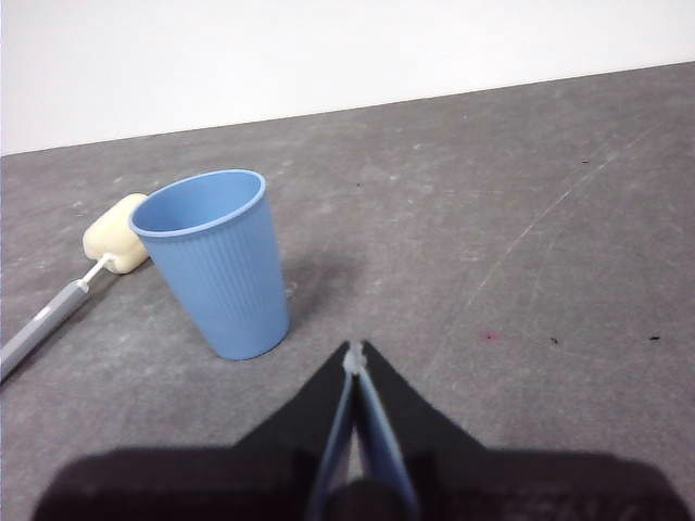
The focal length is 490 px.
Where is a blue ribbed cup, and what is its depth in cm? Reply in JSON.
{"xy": [203, 227], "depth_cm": 25.9}
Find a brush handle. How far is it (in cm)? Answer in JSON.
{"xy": [71, 297], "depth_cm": 39.9}
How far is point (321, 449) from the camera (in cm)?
7.9
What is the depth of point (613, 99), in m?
0.583
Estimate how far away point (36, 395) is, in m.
0.335
